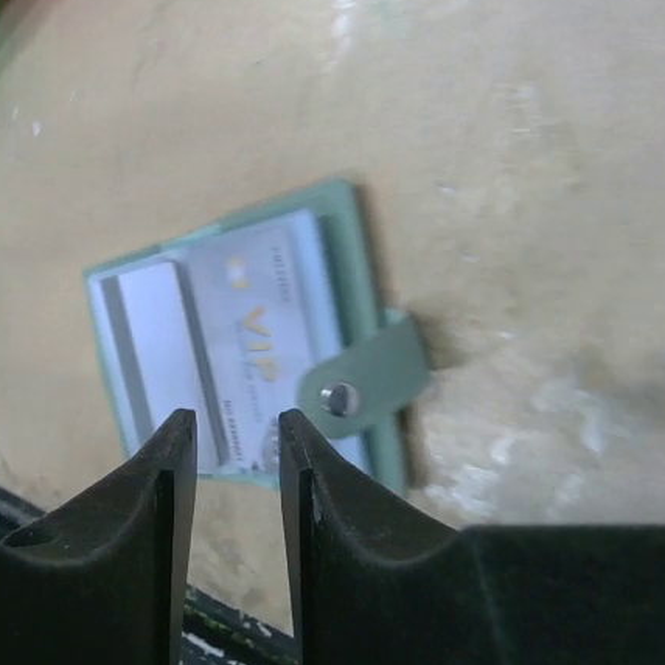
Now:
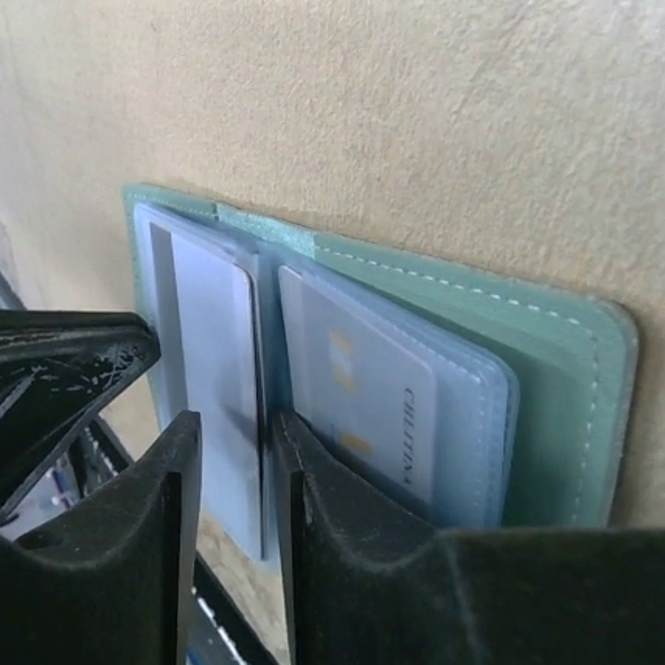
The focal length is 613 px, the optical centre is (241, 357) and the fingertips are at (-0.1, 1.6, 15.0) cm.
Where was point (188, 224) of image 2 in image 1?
[134, 262]
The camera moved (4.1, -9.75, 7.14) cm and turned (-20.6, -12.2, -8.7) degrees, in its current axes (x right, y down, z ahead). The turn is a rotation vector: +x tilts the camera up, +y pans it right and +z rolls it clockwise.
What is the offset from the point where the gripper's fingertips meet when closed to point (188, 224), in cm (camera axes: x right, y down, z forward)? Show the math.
Same point in image 1: (134, 262)
Lens distortion: small
Without the rotation = (134, 262) rotated by (20.6, 12.2, 8.7) degrees = (297, 7)
Parallax in y = 7 - 224 = -217 px
Pixels from centre = 7 - 357 = -350 px
Depth = (focal length * move down - pixels from centre * move ahead) / parallax = (613 * (-9.75) - (-350) * 7.14) / (-217) = (-5976.75 - (-2499)) / (-217) = -3477.75 / (-217) = 16.0 cm
Right of the camera = (x - centre x) * depth / focal length = (188 - 241) * 16.0 / 613 = -1.4 cm
Down from the camera = (y - centre y) * depth / focal length = (224 - 357) * 16.0 / 613 = -3.5 cm
Offset = (right, down, depth) - fingertips = (-1.4, -3.5, 16.0) - (-0.1, 1.6, 15.0) = (-1.3, -5.1, 1.0) cm
Would the fingertips close on that exact spot? no
